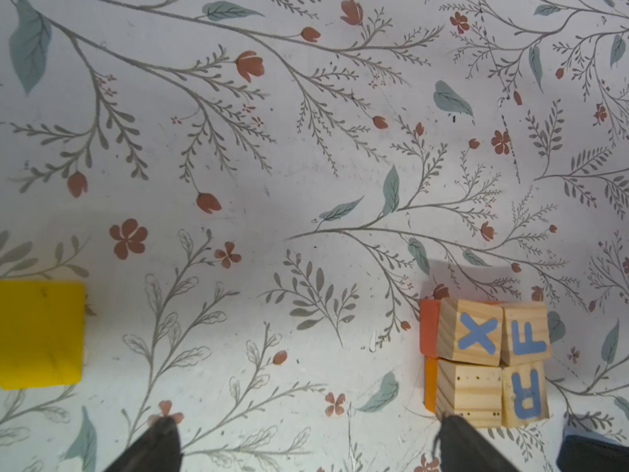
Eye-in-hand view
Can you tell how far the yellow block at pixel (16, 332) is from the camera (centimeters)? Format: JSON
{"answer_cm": 11.4}
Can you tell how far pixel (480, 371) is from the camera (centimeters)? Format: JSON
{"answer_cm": 16.3}
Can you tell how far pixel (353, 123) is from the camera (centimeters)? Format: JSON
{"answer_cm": 19.3}
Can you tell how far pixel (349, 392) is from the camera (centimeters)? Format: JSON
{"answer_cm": 17.1}
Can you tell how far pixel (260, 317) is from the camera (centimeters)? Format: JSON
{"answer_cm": 16.3}
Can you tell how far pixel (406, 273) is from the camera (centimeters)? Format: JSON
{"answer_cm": 19.1}
